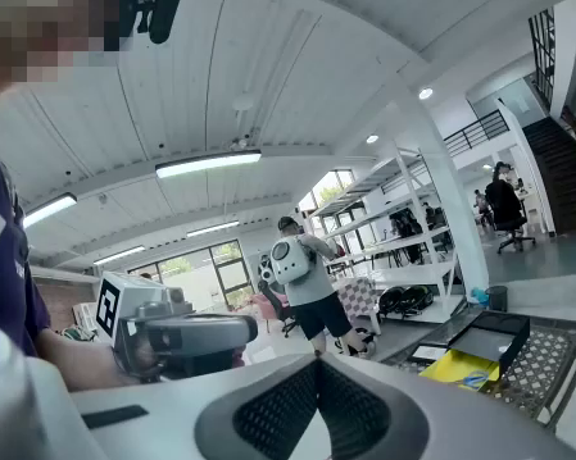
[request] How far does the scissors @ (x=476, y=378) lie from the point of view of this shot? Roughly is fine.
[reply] 0.3 m or so.
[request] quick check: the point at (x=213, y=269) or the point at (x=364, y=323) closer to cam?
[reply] Going with the point at (x=364, y=323).
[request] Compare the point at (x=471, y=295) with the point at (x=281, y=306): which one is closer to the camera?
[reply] Should be the point at (x=471, y=295).
